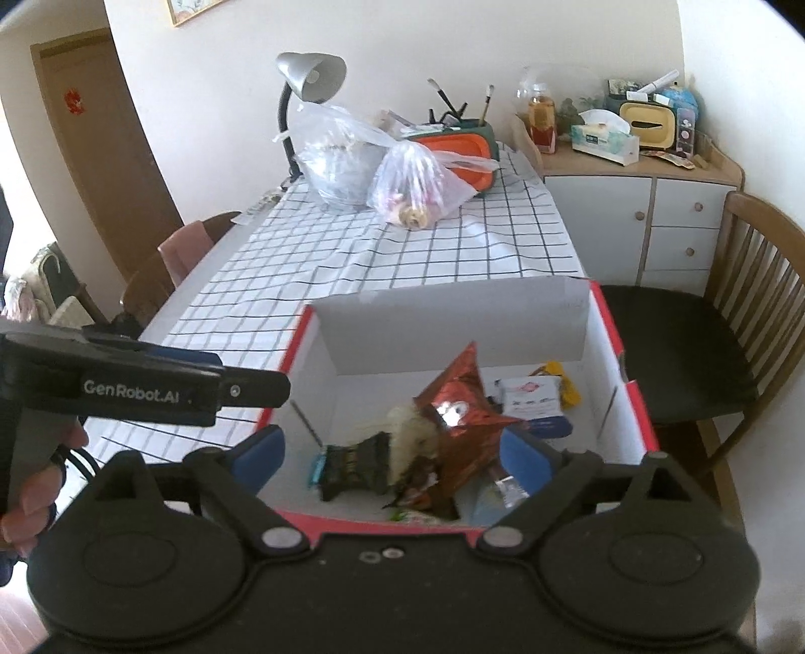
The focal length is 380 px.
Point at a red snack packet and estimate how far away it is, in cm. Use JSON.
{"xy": [473, 425], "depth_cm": 25.5}
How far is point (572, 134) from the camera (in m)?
0.766
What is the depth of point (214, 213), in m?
1.256
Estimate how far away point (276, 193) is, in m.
1.009
